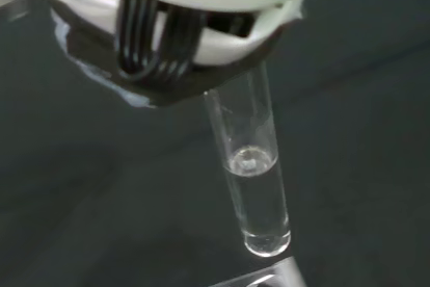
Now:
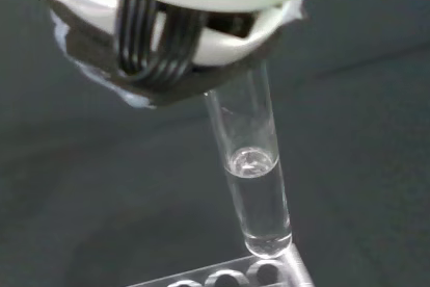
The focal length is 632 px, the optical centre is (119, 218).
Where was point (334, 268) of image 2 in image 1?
[331, 280]
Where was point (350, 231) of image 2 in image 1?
[345, 242]
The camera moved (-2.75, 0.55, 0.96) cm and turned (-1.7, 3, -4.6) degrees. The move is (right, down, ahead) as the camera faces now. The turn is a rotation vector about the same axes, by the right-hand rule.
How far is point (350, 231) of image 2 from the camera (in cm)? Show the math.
In image 1: (345, 242)
Lens distortion: small
Without the rotation = (345, 242) rotated by (1.7, -3, 4.6) degrees = (306, 239)
Disparity in x = 306 - 350 = -44 px
Pixels from centre = 306 - 119 = 187 px
Depth = (focal length * move right - pixels from centre * move ahead) / disparity = (632 * (-2.75) - 187 * 0.96) / (-44) = (-1738 - 179.52) / (-44) = -1917.52 / (-44) = 43.6 cm
